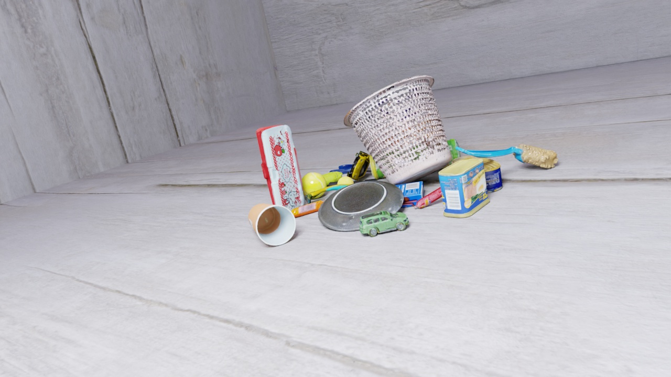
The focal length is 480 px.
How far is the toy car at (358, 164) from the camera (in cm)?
124.5
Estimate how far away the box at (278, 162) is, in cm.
109.1
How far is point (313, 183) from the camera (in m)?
1.147
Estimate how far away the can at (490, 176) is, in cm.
102.1
